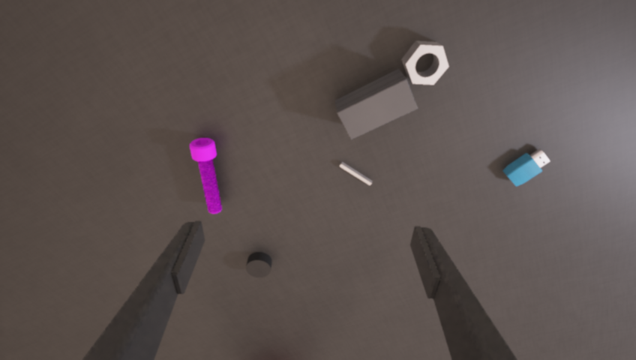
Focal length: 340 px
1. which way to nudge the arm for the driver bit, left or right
right
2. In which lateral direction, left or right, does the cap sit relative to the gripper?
left
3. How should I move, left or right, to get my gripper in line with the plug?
right
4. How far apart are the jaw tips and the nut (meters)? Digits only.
0.185
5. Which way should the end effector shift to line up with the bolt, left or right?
left
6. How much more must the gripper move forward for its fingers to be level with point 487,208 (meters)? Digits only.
0.173
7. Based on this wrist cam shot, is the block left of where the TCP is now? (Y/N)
N
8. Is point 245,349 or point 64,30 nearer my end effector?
point 64,30
